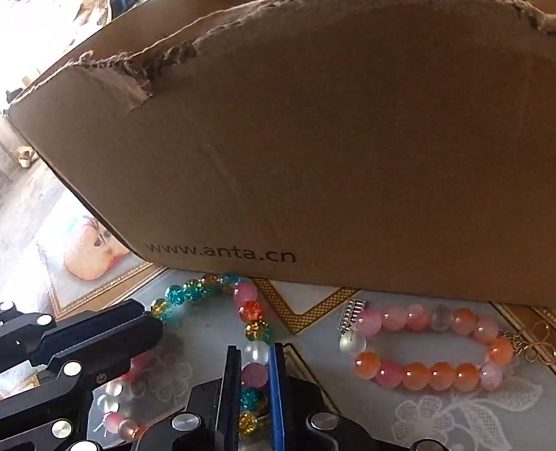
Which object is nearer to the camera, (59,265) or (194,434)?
(194,434)

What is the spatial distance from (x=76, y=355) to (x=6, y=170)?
2.531 metres

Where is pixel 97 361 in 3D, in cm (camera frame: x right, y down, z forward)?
(-6.9, 5.0, 10.6)

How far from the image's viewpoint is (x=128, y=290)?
168 millimetres

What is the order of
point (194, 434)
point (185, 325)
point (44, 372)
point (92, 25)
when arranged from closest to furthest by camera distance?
point (194, 434) < point (44, 372) < point (185, 325) < point (92, 25)

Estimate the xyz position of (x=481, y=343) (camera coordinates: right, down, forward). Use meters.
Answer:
(0.080, 0.042, 0.107)

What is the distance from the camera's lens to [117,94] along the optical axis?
0.068 m

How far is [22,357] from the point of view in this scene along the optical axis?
10.2 centimetres

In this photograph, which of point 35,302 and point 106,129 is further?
point 35,302

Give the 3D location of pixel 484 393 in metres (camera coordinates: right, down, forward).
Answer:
(0.078, 0.058, 0.095)

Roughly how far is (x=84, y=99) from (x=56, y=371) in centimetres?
9.8

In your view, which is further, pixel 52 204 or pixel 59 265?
pixel 52 204

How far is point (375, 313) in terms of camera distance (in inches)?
4.89

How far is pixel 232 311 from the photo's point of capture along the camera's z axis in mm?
144

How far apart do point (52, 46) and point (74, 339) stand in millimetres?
2205

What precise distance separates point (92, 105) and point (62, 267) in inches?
6.71

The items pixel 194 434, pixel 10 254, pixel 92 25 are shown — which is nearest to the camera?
pixel 194 434

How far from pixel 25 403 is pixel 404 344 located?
135mm

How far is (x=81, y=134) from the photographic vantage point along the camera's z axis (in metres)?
0.083

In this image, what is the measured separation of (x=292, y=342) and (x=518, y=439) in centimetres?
10.0

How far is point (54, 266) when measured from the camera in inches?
7.89

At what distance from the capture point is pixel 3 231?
1374mm

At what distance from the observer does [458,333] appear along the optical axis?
11.1 centimetres
